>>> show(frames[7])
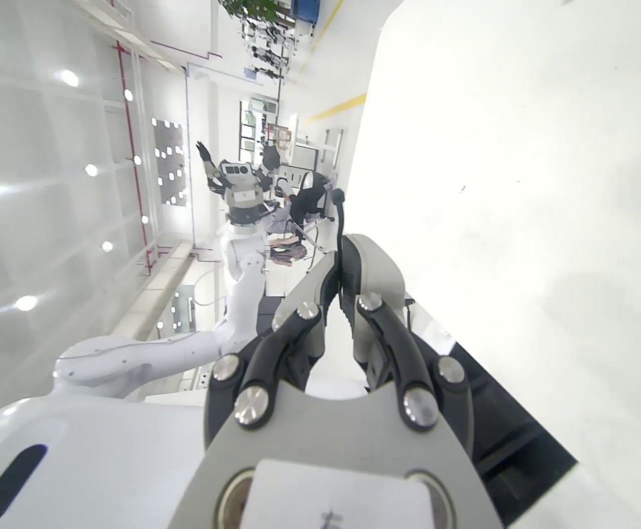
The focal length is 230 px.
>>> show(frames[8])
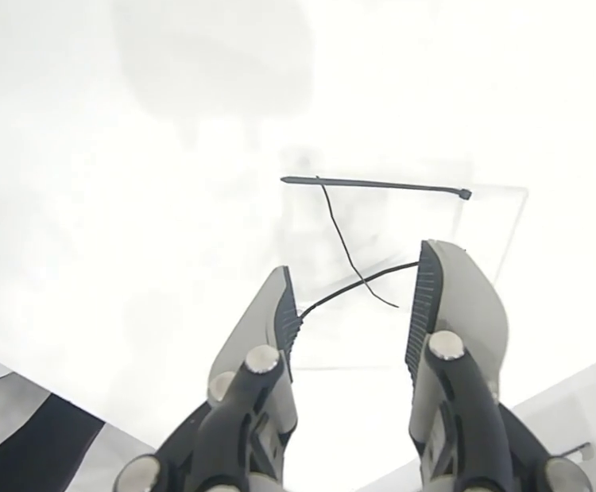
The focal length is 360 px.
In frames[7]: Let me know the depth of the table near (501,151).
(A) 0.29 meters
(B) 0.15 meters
A
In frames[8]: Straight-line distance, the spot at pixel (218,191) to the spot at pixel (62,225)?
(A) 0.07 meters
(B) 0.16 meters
A
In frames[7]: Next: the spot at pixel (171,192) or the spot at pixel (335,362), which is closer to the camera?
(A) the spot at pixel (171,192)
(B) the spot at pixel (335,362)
B
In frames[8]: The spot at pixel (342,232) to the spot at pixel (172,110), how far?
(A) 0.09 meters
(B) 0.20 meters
A
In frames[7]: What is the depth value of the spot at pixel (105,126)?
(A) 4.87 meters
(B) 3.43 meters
A
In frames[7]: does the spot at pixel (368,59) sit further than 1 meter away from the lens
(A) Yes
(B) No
A
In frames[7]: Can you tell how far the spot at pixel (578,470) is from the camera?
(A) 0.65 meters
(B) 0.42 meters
B
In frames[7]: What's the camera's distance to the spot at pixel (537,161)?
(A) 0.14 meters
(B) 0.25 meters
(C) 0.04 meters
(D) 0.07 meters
B
